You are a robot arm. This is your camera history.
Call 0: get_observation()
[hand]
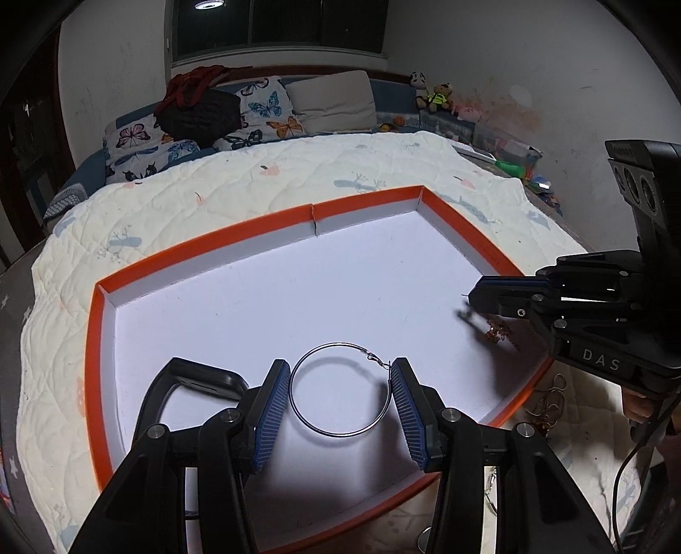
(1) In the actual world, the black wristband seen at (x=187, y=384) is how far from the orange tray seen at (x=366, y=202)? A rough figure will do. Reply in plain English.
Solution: The distance is about 8 in.
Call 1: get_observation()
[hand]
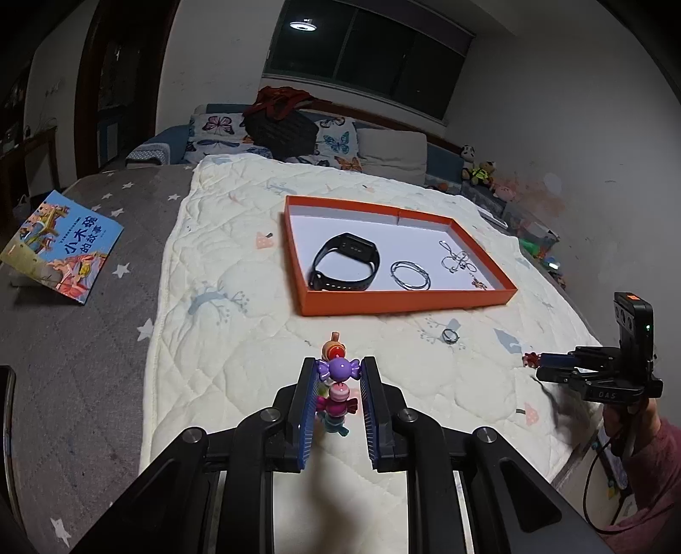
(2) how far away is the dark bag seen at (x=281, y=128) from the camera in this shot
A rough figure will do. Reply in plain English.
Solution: That's 53 in.
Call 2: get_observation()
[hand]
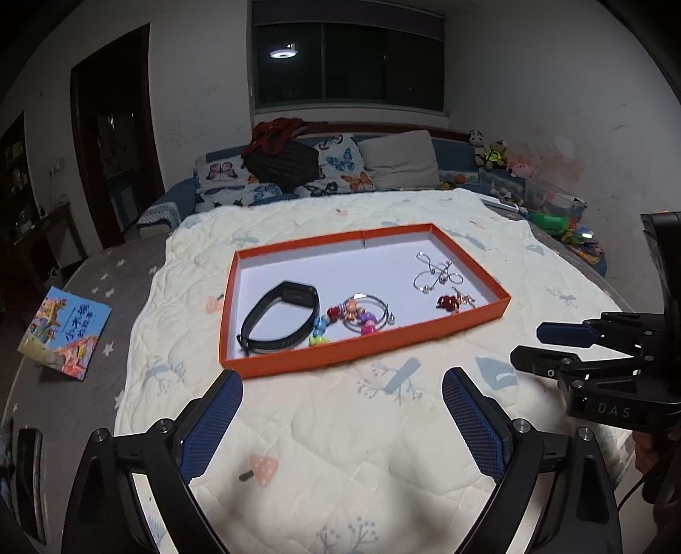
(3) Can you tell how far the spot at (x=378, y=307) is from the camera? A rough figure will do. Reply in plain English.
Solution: 12 in, roughly.
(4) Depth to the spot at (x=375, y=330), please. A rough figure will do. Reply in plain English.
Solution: Roughly 10 in from the viewpoint.
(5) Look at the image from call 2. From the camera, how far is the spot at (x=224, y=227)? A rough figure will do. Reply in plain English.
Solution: I'd say 18 in.
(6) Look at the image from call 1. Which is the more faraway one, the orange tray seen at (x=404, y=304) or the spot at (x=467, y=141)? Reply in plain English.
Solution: The spot at (x=467, y=141), it's more distant.
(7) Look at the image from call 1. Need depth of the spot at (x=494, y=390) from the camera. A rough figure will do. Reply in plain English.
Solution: The camera is 9 in from the spot at (x=494, y=390).
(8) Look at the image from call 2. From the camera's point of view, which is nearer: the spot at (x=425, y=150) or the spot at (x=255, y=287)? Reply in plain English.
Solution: It's the spot at (x=255, y=287).
